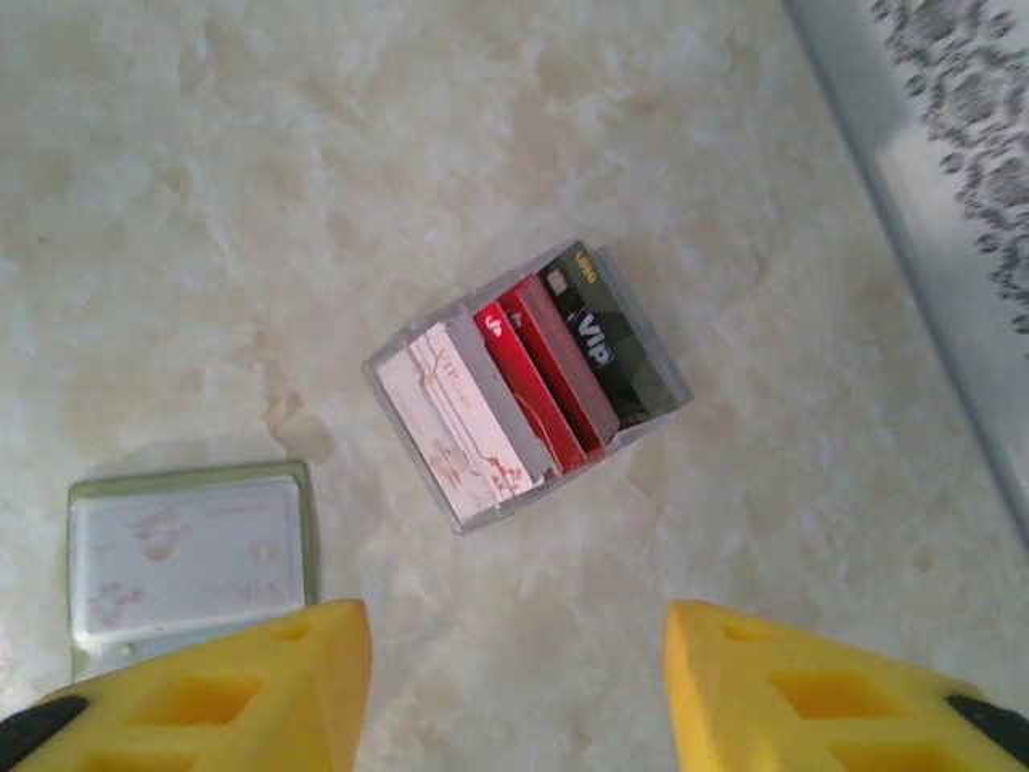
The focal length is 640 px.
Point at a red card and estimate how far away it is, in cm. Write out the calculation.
Position in the image: (505, 346)
Opposite edges: (483, 309), (575, 468)
Apparent size = sqrt((575 - 483)**2 + (468 - 309)**2) = 184 px
Actual size ~ 8.6 cm
Depth = focal length * actual size / apparent size = 640 * 8.6 / 184 = 29.9 cm
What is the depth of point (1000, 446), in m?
0.458
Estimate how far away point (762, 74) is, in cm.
45.1
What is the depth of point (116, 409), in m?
0.304
